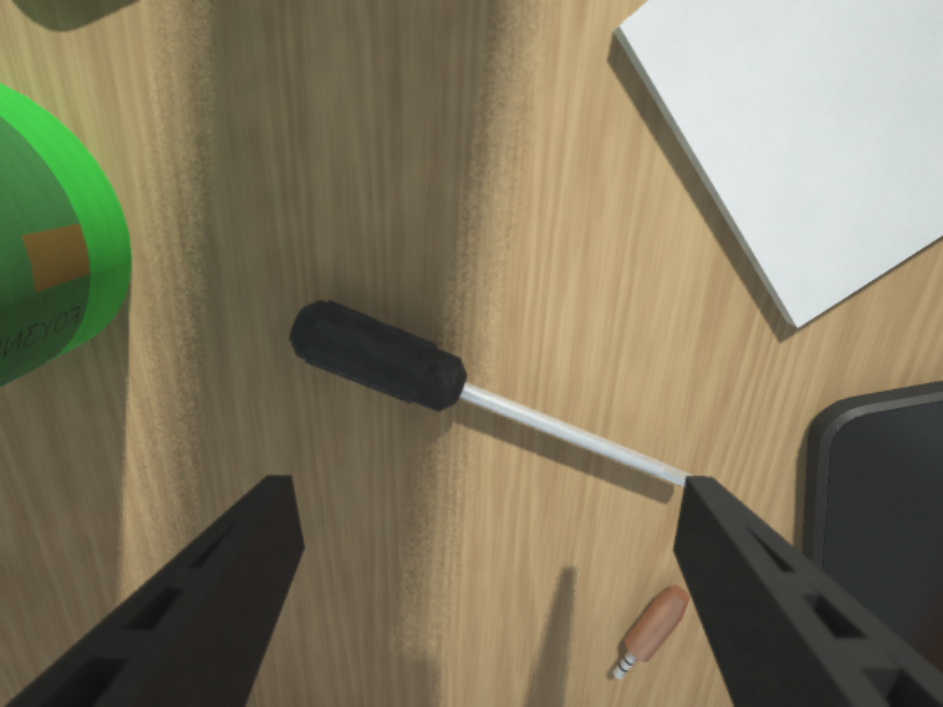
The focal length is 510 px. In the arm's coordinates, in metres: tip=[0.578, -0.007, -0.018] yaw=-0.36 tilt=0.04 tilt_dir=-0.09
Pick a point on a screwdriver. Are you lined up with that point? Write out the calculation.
Screwdriver: pixel (429, 376)
Where the gripper would land: (480, 406)
Offset right in the image: about -0.012 m
Offset up in the image: about 0.010 m
Image right, in the arm's axes = (cos(yaw), sin(yaw)) = (cos(-0.36), sin(-0.36)) = (0.936, -0.352)
Image up, in the arm's axes = (-sin(yaw), cos(yaw)) = (0.352, 0.936)
Move = offset right * image right + offset up * image up = -0.012 * (0.936, -0.352) + 0.010 * (0.352, 0.936) = (-0.008, 0.014) m
Target = tip + move = (0.578, -0.007) + (-0.008, 0.014) = (0.570, 0.007) m
Distance to move = sqrt((-0.008)^2 + 0.014^2) = 0.016 m
Lined up (within 0.02 m)? 0.016 < 0.02, so yes
